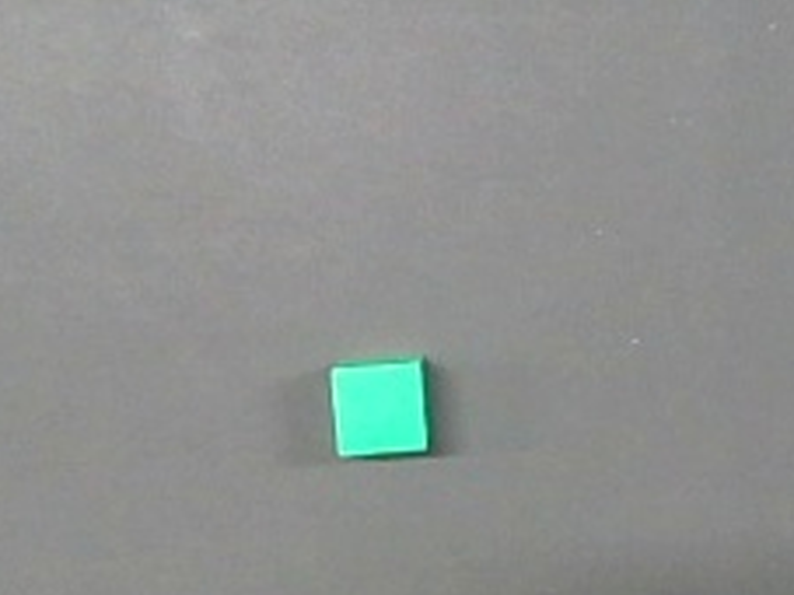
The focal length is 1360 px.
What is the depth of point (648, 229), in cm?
55.7
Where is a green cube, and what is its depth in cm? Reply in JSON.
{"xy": [379, 400], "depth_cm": 54.7}
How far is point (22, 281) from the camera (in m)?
0.57
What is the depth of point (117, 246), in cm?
56.6
